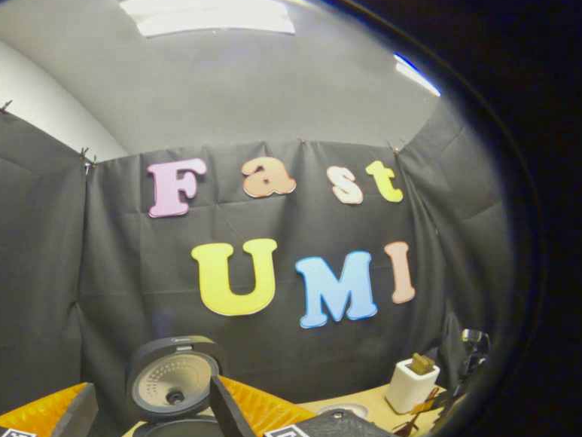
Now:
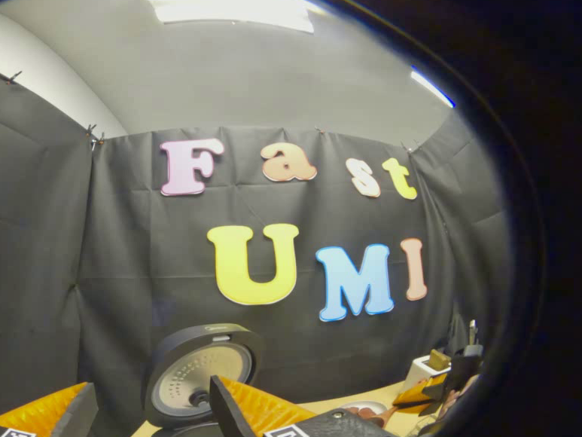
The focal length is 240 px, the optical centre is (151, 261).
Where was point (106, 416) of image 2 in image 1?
[106, 416]
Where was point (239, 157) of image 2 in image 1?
[220, 175]
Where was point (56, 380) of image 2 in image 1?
[61, 384]
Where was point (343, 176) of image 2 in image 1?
[324, 186]
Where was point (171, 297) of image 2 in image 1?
[160, 310]
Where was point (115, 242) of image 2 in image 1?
[110, 262]
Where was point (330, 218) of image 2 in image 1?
[310, 229]
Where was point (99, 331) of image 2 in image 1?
[99, 342]
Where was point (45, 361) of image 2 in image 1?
[51, 369]
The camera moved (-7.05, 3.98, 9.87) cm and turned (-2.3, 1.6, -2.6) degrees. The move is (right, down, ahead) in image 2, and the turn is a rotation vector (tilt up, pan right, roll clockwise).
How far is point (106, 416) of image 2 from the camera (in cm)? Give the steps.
Same point in image 1: (106, 416)
Lens distortion: too large to triangulate
Estimated depth ~ 84.9 cm
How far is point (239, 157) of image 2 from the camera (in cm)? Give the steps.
Same point in image 1: (220, 175)
Lens distortion: too large to triangulate
Estimated depth ~ 93.2 cm
